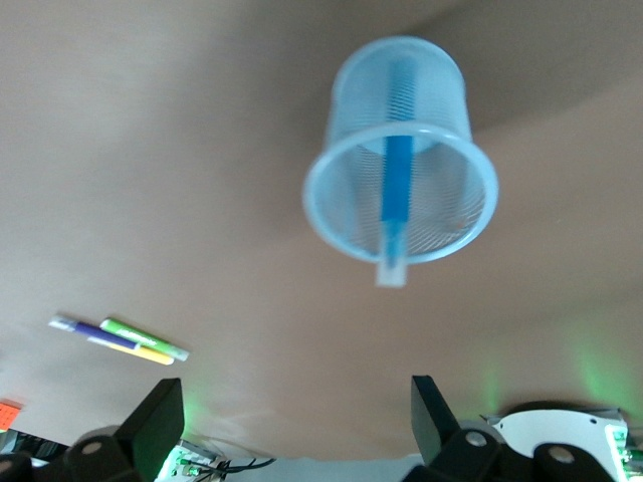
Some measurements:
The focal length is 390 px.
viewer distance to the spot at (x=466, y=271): 0.364 metres
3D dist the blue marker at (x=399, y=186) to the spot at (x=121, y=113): 0.218 metres
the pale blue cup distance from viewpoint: 0.180 metres
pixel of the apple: can't see any apple
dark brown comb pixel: not in view
